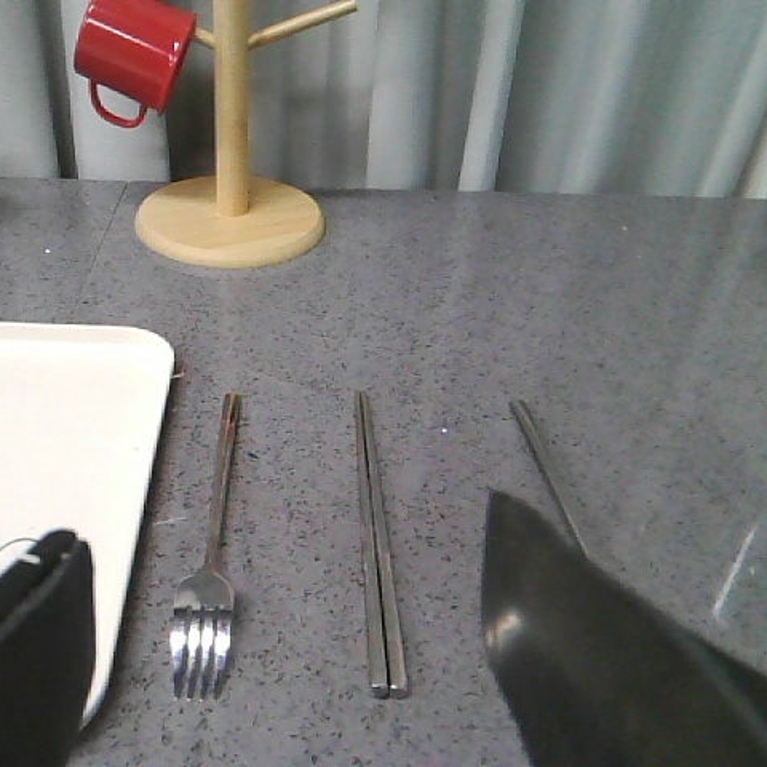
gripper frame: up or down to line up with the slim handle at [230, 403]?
down
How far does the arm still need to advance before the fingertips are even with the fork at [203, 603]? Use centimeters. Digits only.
16.2
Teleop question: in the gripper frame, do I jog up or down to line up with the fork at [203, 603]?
down
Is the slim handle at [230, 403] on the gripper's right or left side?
left
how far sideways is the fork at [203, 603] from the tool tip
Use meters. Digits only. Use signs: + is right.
-0.034
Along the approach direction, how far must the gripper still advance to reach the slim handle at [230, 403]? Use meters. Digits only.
0.302
